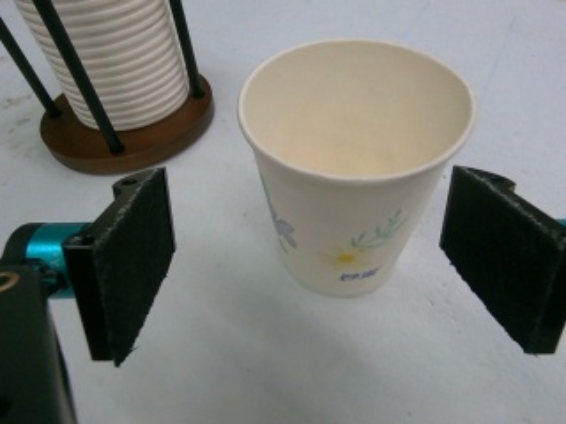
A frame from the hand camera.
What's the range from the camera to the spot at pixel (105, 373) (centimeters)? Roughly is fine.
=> 14 cm.
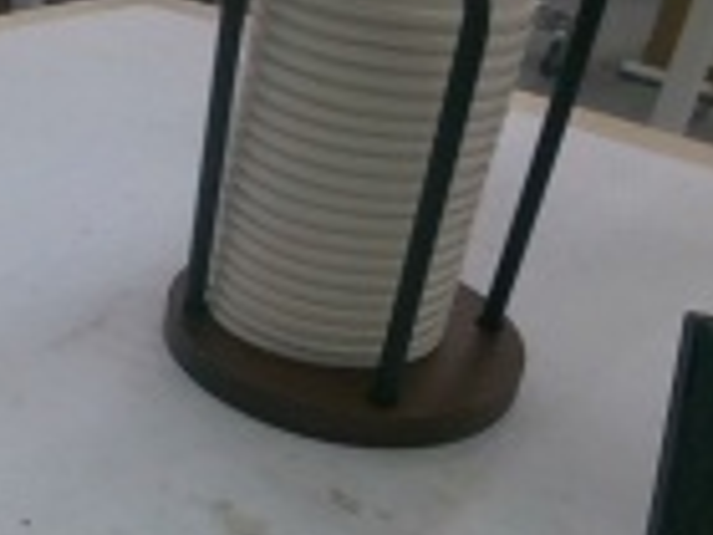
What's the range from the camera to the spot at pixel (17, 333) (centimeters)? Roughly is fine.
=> 31 cm.
